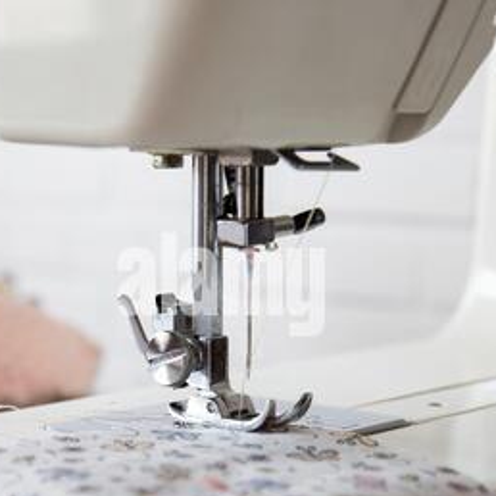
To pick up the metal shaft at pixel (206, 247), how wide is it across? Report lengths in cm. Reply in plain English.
The metal shaft at pixel (206, 247) has a width of 0.6 cm.
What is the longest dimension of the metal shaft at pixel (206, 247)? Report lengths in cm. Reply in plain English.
The true length of the metal shaft at pixel (206, 247), not its pixel size, is 4.2 cm.
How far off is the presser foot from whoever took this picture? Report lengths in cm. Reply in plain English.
The estimated depth of the presser foot from the camera is 51.7 cm.
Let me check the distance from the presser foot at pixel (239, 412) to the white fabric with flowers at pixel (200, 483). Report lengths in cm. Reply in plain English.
The presser foot at pixel (239, 412) and the white fabric with flowers at pixel (200, 483) are 5.9 cm apart.
